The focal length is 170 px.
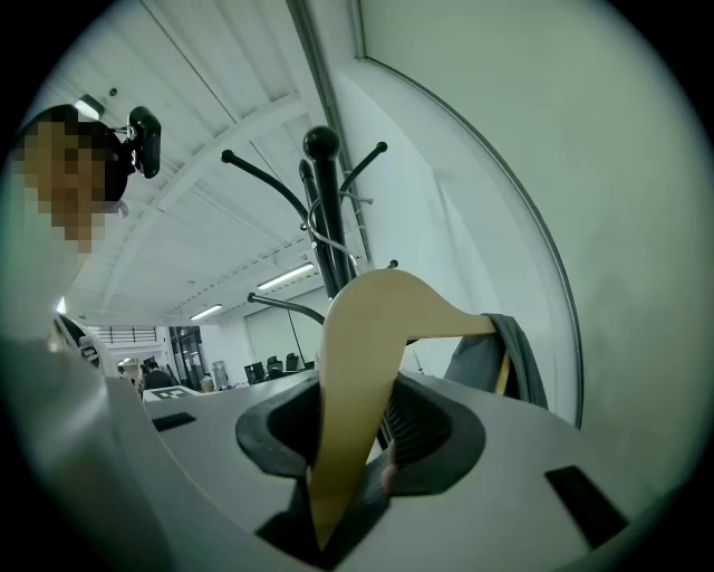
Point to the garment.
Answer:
(504, 356)

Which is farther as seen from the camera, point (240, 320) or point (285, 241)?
point (240, 320)

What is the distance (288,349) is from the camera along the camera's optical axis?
4394 millimetres

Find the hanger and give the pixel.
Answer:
(368,336)

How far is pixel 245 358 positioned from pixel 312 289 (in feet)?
9.672

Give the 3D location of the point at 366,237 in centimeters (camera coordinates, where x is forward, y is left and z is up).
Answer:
(287.2, -13.9, 82.1)

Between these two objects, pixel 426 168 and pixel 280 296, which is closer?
pixel 426 168

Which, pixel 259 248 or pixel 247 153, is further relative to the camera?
pixel 259 248

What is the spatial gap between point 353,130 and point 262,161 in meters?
0.903

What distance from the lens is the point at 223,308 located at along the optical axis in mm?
4118

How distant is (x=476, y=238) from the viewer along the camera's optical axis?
10.78 inches

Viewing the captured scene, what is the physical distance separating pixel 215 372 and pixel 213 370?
10.6cm

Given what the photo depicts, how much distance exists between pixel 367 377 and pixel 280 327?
16.782 ft

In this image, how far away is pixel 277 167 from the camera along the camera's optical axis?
1.276 metres

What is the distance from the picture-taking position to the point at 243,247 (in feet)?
7.200

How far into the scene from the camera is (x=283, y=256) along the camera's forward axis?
263.3 cm

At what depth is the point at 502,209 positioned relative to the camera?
26.7 cm

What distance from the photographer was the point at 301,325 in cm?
450.6

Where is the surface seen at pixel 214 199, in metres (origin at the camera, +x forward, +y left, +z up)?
(1.267, 1.426, 0.844)
